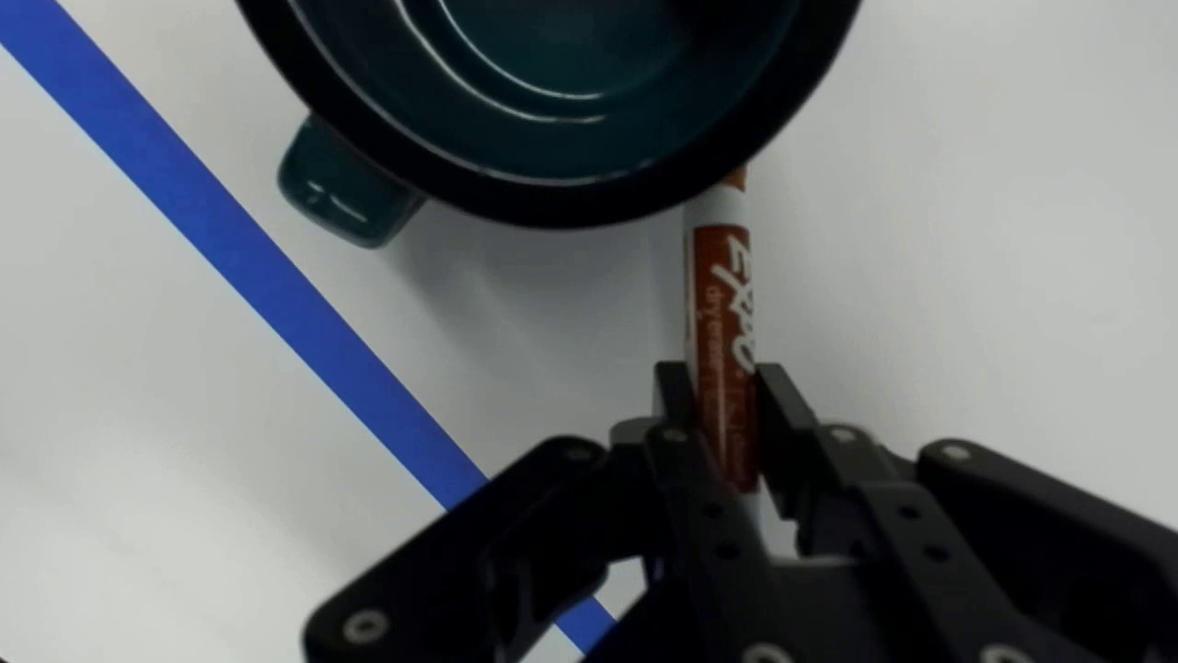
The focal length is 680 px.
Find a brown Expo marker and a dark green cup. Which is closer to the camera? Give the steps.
Brown Expo marker: pixel (721, 296), depth ≈ 16.0 cm
Dark green cup: pixel (552, 199), depth ≈ 12.4 cm
Compare the depths: 12.4 < 16.0
Answer: dark green cup
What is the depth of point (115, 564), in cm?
29.5
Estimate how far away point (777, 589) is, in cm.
8.1
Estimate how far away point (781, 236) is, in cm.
21.7
